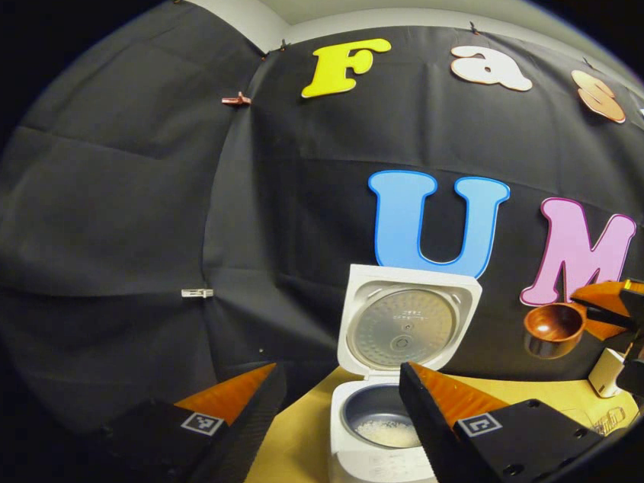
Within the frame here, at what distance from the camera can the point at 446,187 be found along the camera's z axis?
0.508 metres

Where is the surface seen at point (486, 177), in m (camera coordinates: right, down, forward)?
(0.376, -0.180, 0.456)

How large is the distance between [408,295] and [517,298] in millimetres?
352

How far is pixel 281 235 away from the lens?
2.475 feet

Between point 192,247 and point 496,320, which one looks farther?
point 192,247

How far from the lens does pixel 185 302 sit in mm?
615

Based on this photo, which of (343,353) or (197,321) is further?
(197,321)

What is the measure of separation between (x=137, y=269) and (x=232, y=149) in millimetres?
517

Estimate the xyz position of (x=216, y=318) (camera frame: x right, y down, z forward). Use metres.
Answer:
(-0.342, 0.272, 0.694)

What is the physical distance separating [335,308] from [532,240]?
58.9 cm

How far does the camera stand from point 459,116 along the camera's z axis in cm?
46.7

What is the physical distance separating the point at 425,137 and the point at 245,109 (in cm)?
64.7

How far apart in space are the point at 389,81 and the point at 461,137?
0.938 ft

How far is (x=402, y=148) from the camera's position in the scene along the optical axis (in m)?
0.550

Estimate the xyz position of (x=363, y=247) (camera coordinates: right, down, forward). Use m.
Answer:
(0.110, 0.019, 0.633)

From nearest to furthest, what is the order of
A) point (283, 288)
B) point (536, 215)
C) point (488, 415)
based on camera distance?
point (488, 415), point (536, 215), point (283, 288)

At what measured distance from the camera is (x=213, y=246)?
0.702 meters

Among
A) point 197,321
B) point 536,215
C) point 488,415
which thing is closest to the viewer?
point 488,415

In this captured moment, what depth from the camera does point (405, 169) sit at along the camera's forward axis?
1.803 ft

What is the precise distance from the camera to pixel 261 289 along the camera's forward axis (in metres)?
0.764

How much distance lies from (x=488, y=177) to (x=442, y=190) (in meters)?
0.125

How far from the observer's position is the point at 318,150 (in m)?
0.655

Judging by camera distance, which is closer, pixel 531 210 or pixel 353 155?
pixel 531 210
